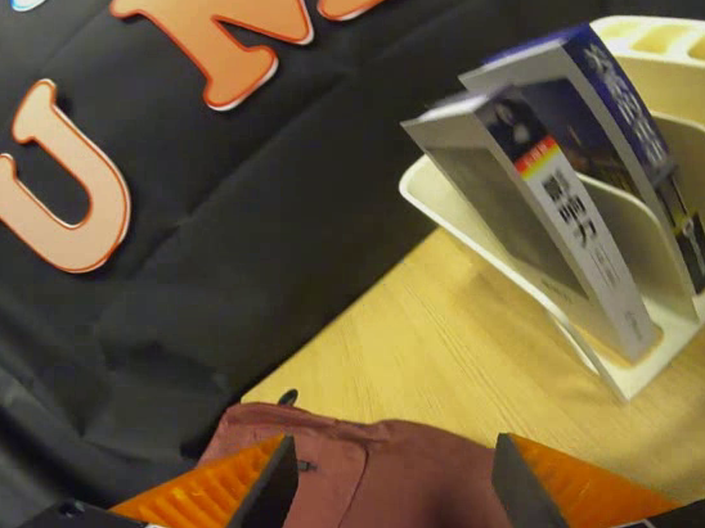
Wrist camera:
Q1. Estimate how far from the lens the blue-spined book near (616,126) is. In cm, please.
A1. 20 centimeters

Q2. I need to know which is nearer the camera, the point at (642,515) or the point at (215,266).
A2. the point at (642,515)

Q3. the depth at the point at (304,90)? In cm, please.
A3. 55 centimeters

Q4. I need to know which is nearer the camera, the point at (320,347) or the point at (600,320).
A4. the point at (600,320)

